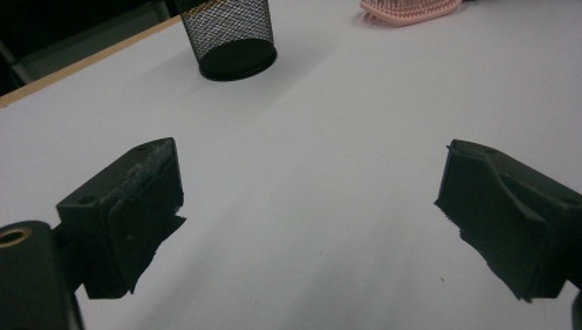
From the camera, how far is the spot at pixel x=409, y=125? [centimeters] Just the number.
20.9
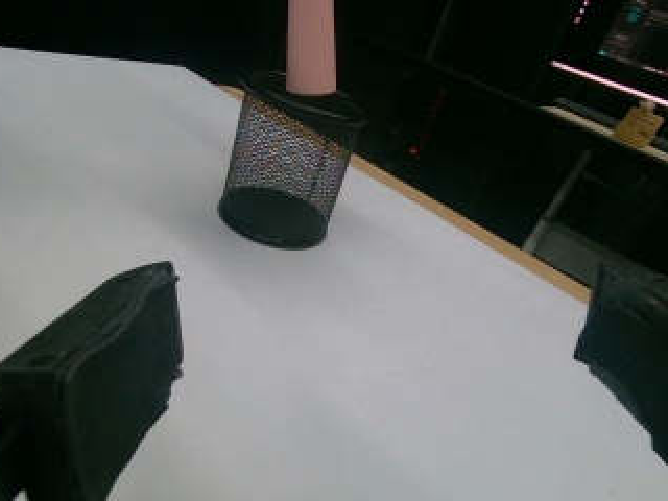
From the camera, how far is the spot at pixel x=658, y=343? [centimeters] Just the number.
6.9
